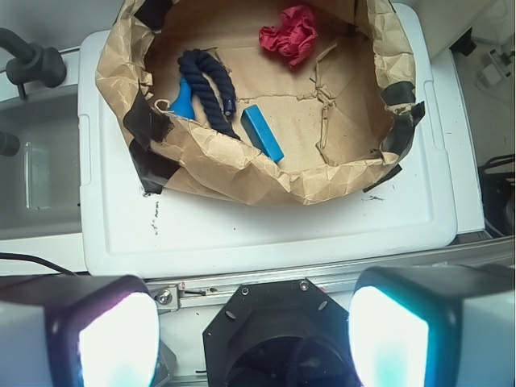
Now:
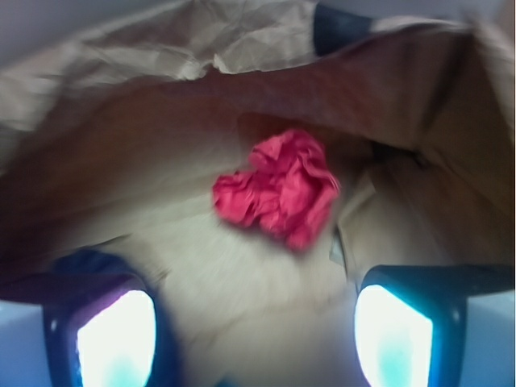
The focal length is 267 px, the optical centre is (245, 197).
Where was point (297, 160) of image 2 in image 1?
[300, 20]
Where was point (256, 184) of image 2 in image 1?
[281, 33]
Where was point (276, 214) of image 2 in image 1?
[286, 44]
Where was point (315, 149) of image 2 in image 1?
[309, 16]
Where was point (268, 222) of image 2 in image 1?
[282, 48]
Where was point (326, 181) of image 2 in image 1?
[310, 31]
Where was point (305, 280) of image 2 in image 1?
[294, 86]
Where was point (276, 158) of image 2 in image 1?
[291, 17]
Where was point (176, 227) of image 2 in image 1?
[237, 51]
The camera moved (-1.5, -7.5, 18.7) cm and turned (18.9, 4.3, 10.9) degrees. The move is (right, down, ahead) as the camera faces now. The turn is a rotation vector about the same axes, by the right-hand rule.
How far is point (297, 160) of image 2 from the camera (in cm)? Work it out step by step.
In image 1: (300, 20)
Lens distortion: too large to triangulate
Estimated depth ≈ 12.1 cm
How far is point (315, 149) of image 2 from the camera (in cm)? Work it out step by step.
In image 1: (309, 16)
Lens distortion: too large to triangulate
Estimated depth ≈ 12.2 cm
